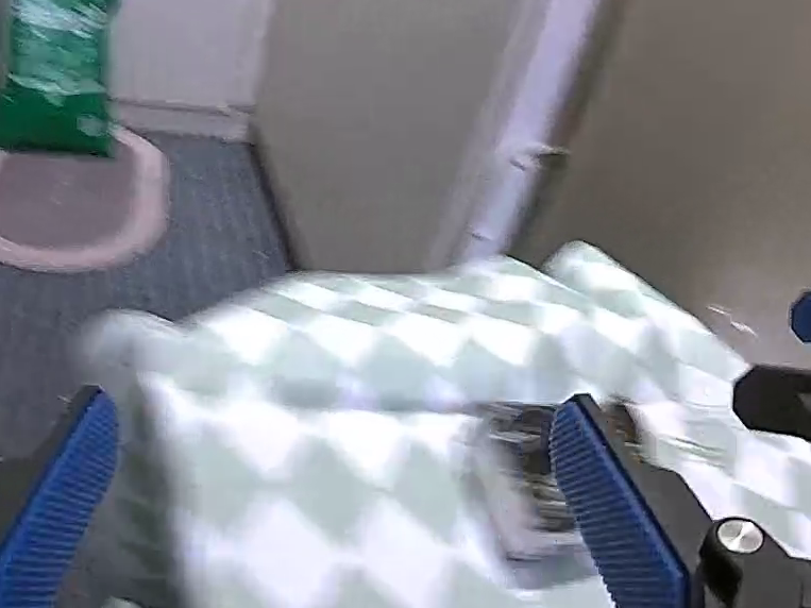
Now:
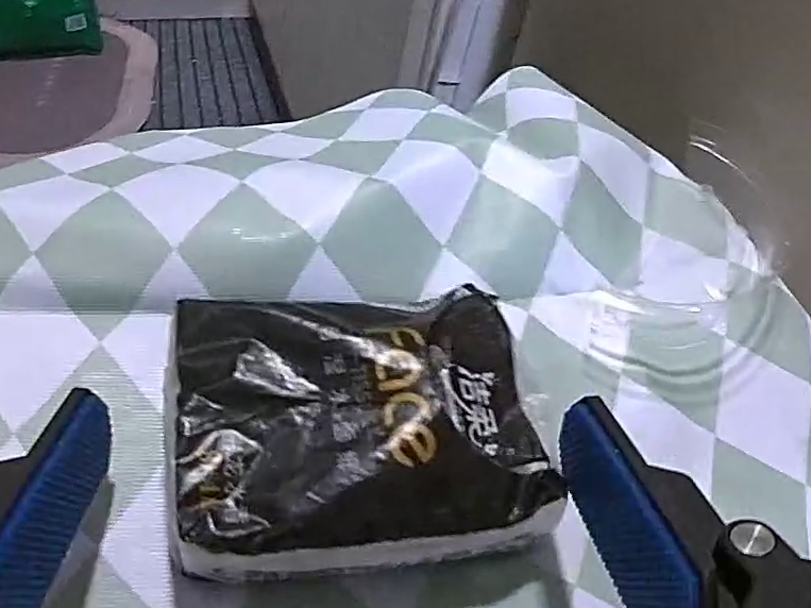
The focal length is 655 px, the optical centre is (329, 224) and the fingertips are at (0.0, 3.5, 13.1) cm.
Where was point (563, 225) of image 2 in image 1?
[644, 364]
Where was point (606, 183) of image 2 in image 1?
[666, 337]
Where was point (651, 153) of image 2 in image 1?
[690, 318]
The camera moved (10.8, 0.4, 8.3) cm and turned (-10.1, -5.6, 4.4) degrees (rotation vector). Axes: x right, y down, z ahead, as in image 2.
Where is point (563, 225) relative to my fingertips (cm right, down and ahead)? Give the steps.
In image 1: (644, 364)
Lens distortion: too large to triangulate
Depth by eye ≈ 18.4 cm
Right of the camera ≈ 6.9 cm
Down from the camera ≈ 0.0 cm
From the fingertips = (right, down, depth) - fingertips = (6.9, 0.0, 18.4) - (0.0, 3.5, 13.1) = (6.9, -3.5, 5.3) cm
Is that point where the fingertips would close? no
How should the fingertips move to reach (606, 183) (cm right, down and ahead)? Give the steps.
In image 1: (666, 337)
Lens distortion: too large to triangulate
Depth by eye ≈ 19.7 cm
Right of the camera ≈ 8.9 cm
Down from the camera ≈ -1.3 cm
From the fingertips = (right, down, depth) - fingertips = (8.9, -1.3, 19.7) - (0.0, 3.5, 13.1) = (8.9, -4.8, 6.6) cm
Is that point where the fingertips would close? no
